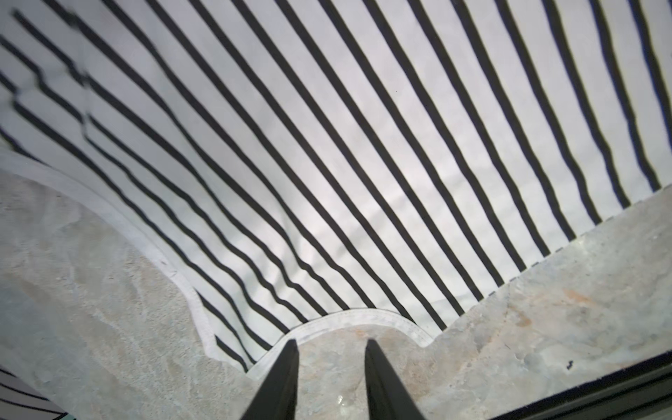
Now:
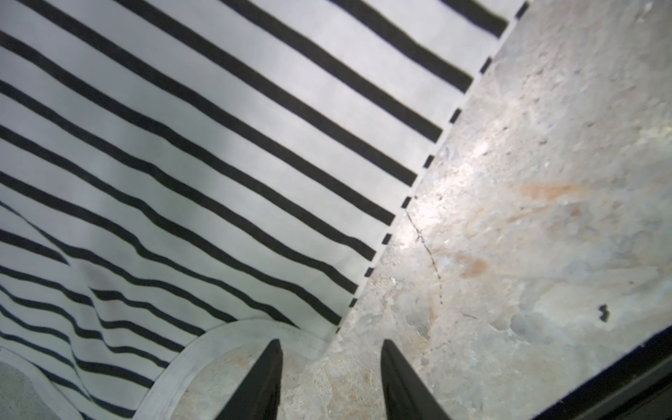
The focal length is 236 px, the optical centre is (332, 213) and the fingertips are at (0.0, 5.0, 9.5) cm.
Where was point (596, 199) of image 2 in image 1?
[595, 309]
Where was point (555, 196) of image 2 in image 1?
[579, 301]
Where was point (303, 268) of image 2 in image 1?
[438, 292]
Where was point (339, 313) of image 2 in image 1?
[447, 324]
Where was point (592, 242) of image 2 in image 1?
[583, 328]
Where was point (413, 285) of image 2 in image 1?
[489, 320]
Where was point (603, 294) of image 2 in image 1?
[574, 355]
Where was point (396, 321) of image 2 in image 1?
[468, 337]
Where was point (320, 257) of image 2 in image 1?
[452, 290]
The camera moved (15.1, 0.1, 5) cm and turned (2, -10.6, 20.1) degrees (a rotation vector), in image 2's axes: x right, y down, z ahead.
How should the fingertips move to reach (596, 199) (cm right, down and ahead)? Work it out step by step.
Same point in image 1: (595, 309)
Lens distortion: small
Without the rotation = (595, 309) rotated by (-2, 10.6, -20.1) degrees = (751, 213)
Disparity in x = 751 - 596 = 155 px
Pixels from centre = 751 - 332 = 419 px
Depth = (focal length · move right - pixels from centre · move ahead) / disparity = (236 · 15.1 - 419 · 5) / 155 = (3563.6 - 2095) / 155 = 1468.6 / 155 = 9.5 cm
Right of the camera = (x - centre x) · depth / focal length = (596 - 332) · 9.5 / 236 = 10.6 cm
Down from the camera = (y - centre y) · depth / focal length = (199 - 213) · 9.5 / 236 = -0.6 cm
Offset = (right, down, depth) - fingertips = (10.6, -0.6, 9.5) - (0.0, 5.0, 9.5) = (10.6, -5.6, 0.0) cm
Is that point where the fingertips would close? no
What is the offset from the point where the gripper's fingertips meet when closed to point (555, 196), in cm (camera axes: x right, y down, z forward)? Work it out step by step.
Same point in image 1: (579, 301)
Lens distortion: small
Without the rotation = (579, 301) rotated by (-2, 10.6, -20.1) degrees = (721, 210)
Disparity in x = 721 - 555 = 166 px
Pixels from centre = 721 - 332 = 389 px
Depth = (focal length · move right - pixels from centre · move ahead) / disparity = (236 · 15.1 - 389 · 5) / 166 = (3563.6 - 1945) / 166 = 1618.6 / 166 = 9.8 cm
Right of the camera = (x - centre x) · depth / focal length = (555 - 332) · 9.8 / 236 = 9.3 cm
Down from the camera = (y - centre y) · depth / focal length = (196 - 213) · 9.8 / 236 = -0.7 cm
Offset = (right, down, depth) - fingertips = (9.3, -0.7, 9.8) - (0.0, 5.0, 9.5) = (9.3, -5.7, 0.3) cm
Is that point where the fingertips would close? no
